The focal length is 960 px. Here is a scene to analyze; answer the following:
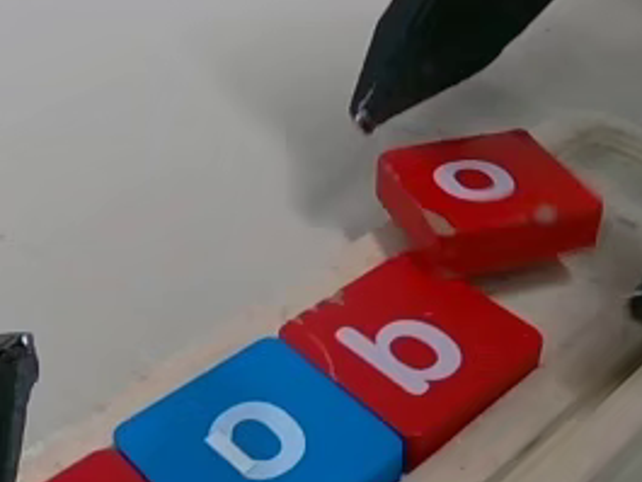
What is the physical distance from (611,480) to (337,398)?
42mm

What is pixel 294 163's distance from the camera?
204 mm

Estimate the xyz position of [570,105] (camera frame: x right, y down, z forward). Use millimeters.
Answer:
(56, -31, 221)

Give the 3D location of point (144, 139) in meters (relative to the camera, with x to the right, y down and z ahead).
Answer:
(-0.039, -0.022, 0.211)

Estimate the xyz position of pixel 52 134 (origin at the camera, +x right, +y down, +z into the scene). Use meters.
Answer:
(-0.060, -0.024, 0.213)

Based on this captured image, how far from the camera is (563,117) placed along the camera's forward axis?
8.26 inches

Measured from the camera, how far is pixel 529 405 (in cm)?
14.6

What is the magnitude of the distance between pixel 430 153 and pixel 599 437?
2.44 inches

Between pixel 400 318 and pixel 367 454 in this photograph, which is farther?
pixel 400 318

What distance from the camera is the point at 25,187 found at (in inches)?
7.78

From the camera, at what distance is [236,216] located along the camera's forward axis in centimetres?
19.0

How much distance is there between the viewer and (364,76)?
18.3 centimetres

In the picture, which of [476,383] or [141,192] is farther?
[141,192]

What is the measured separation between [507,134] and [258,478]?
3.46 inches

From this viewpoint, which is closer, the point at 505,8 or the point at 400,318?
the point at 400,318

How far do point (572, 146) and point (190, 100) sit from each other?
8.6cm

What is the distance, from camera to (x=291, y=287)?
0.565 ft

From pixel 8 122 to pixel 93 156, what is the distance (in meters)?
0.03

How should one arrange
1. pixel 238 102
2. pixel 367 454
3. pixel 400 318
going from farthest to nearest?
pixel 238 102 → pixel 400 318 → pixel 367 454

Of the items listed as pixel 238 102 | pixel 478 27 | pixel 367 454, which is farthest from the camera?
pixel 238 102

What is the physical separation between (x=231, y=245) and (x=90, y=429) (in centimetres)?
5.2

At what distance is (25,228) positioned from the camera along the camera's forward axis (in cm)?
18.7

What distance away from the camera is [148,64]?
0.24 metres
